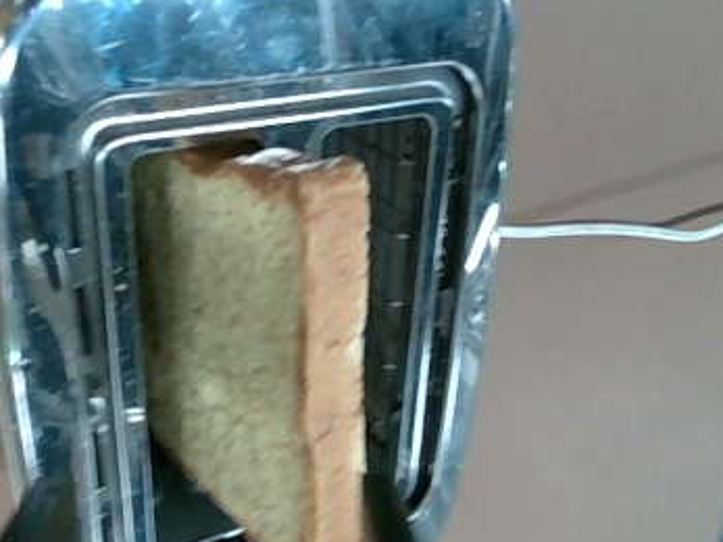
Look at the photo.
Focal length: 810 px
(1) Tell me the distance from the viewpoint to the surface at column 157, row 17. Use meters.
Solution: Roughly 0.172 m.
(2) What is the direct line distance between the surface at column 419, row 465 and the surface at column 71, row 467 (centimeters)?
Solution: Roughly 12.7 cm.
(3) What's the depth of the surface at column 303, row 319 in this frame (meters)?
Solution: Roughly 0.174 m.
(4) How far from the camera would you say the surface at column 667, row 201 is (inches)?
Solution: Roughly 23.7 in.
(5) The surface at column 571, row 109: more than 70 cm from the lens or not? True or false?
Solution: False.
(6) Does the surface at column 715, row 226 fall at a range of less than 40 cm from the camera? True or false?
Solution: False.
